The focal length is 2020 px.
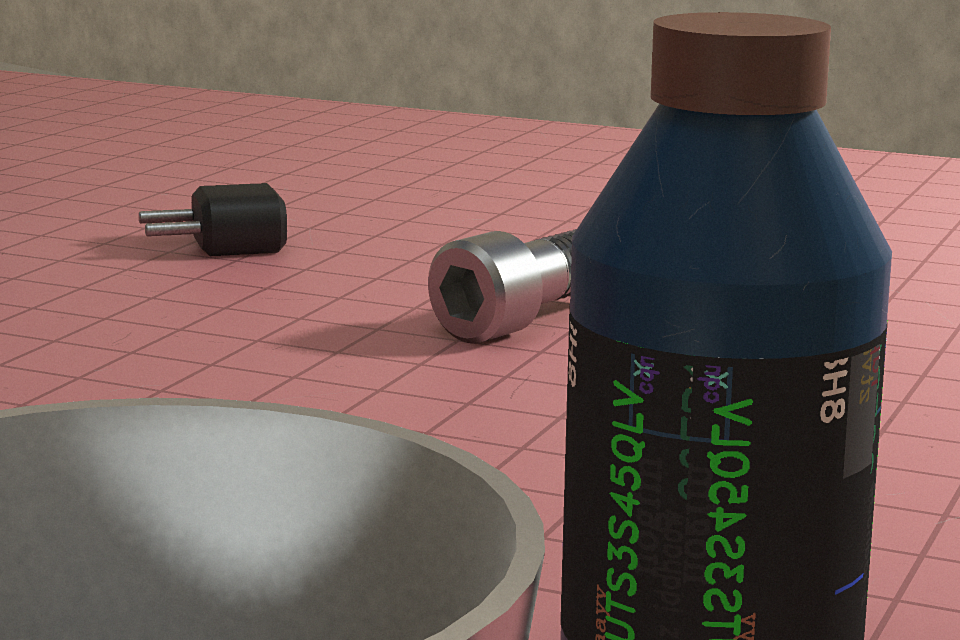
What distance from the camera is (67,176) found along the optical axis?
0.814 meters

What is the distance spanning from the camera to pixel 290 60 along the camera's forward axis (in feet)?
14.029

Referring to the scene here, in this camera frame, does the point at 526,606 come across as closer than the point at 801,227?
Yes

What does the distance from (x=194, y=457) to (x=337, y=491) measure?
2.0 centimetres

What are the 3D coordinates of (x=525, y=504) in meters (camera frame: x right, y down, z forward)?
(0.005, 0.020, 0.224)

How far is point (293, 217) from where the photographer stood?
751mm

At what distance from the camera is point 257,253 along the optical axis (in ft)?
2.279

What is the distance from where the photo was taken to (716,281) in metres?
0.328

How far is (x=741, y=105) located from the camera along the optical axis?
1.089 feet

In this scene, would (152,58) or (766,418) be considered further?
(152,58)

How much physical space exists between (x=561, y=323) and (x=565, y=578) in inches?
10.15

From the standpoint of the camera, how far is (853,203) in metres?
0.341

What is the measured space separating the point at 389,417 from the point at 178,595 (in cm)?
27.4

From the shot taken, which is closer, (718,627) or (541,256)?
(718,627)

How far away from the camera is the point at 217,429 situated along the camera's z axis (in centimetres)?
25.5

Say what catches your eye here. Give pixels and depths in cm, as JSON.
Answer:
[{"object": "bottle", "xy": [725, 355], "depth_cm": 33.1}, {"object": "bolt", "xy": [497, 282], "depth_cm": 58.3}]

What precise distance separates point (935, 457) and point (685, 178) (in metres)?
0.200

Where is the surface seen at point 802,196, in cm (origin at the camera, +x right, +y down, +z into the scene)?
(5.3, -2.0, 33.3)
